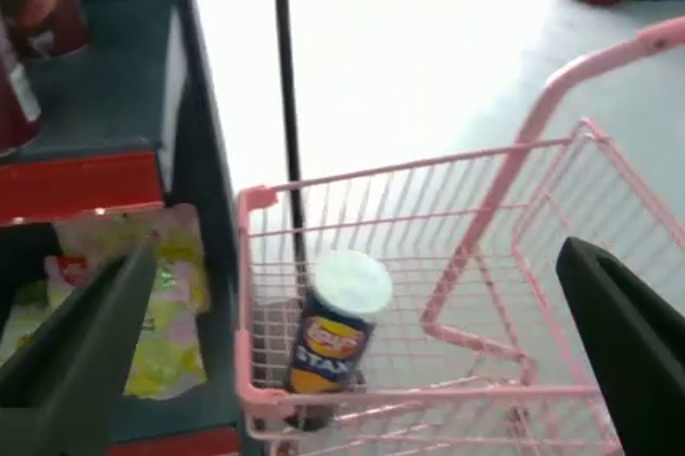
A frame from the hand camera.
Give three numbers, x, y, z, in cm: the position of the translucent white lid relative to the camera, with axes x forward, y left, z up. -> (41.9, -3.3, -0.6)
